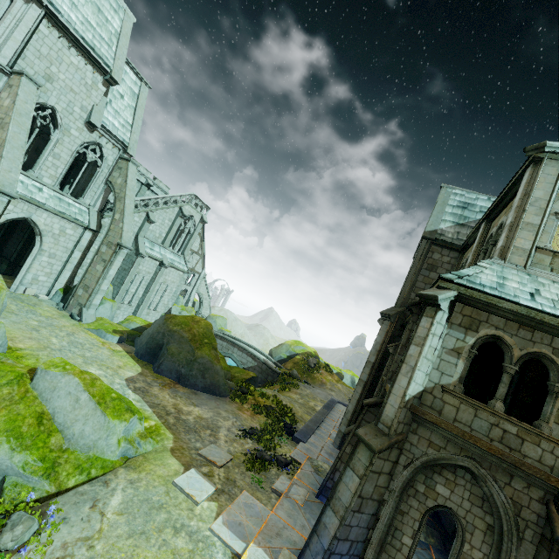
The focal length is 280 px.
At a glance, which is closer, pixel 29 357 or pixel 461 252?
pixel 29 357

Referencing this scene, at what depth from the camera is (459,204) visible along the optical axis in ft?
63.2

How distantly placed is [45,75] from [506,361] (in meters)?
25.7

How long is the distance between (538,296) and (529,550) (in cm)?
587

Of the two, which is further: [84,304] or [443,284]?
[84,304]

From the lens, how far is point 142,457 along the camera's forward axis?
8.79 metres

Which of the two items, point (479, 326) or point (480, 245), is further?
point (480, 245)

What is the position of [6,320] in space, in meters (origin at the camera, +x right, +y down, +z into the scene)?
(-13.53, 2.01, 13.86)

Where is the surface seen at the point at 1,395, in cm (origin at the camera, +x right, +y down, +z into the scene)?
(-801, 333, 805)

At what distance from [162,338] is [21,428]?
9.56m

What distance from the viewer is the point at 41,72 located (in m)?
16.1

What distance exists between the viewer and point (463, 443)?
23.0 feet

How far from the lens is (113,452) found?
27.4 feet

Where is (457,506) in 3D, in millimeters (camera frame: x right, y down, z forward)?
(4461, 5689, 7016)

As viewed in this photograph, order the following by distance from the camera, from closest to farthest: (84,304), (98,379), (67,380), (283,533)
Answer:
(283,533) < (67,380) < (98,379) < (84,304)

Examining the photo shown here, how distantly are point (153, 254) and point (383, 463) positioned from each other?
86.9ft

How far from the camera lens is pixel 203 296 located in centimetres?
4347

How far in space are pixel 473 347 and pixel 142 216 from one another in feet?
87.7

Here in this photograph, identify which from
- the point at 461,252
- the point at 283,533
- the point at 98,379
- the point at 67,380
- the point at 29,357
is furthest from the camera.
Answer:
the point at 461,252

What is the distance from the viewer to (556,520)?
5969mm

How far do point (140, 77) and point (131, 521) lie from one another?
2838 centimetres

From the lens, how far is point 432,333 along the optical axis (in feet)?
24.9

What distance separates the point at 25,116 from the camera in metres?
14.3
